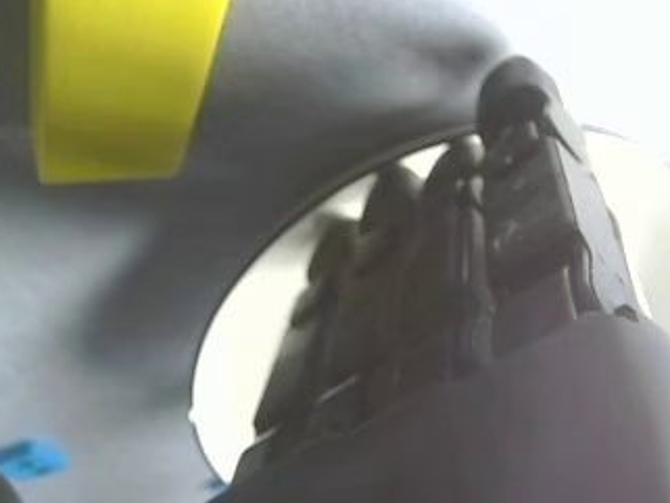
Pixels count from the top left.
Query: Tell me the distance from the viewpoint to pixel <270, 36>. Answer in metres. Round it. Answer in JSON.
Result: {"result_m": 0.14}
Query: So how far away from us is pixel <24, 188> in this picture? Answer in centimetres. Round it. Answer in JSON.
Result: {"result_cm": 16}
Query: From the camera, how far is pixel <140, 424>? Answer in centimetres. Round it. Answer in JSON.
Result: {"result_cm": 33}
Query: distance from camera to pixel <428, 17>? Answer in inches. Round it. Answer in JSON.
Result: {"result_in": 6}
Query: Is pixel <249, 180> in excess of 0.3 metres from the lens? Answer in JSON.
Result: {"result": false}
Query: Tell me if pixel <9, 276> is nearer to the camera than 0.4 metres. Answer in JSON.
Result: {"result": true}
